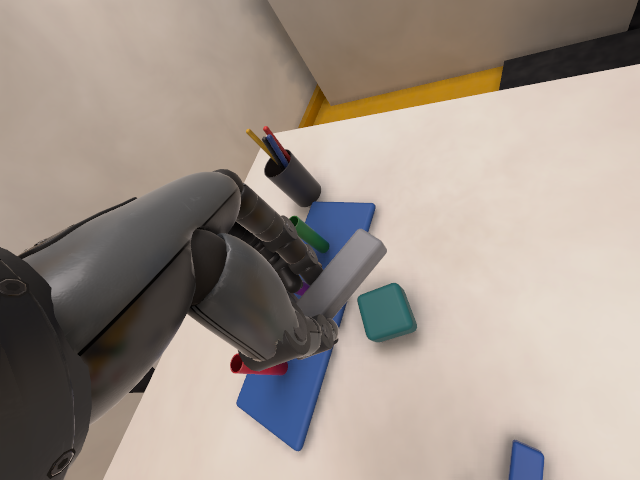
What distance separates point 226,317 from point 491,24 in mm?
1687

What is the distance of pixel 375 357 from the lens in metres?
0.340

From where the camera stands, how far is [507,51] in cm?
126.8

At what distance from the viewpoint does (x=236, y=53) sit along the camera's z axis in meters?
1.466

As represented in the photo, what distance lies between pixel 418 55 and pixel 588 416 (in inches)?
65.77

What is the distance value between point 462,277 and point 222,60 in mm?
1621

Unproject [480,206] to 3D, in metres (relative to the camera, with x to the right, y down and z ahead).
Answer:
(0.212, -0.044, 0.352)

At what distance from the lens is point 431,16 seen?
1.239m

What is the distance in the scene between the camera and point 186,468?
0.415 metres

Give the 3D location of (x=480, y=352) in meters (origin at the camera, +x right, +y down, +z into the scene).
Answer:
(0.173, 0.122, 0.288)

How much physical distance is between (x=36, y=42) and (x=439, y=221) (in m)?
1.372

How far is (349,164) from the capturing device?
0.510 m

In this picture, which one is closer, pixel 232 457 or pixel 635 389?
pixel 635 389

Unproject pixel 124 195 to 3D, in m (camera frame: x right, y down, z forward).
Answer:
(-0.825, -0.188, 1.122)

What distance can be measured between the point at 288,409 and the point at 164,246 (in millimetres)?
365

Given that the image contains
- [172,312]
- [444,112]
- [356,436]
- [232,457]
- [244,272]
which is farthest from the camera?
[444,112]

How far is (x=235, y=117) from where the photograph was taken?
4.929 feet

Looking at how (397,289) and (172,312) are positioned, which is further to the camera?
(397,289)

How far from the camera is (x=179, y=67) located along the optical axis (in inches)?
48.87

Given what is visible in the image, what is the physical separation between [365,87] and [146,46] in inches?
46.88

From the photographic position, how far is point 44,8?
88.9 cm

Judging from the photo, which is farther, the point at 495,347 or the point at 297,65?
the point at 297,65

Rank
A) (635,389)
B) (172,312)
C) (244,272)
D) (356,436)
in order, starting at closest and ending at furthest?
(172,312)
(244,272)
(635,389)
(356,436)
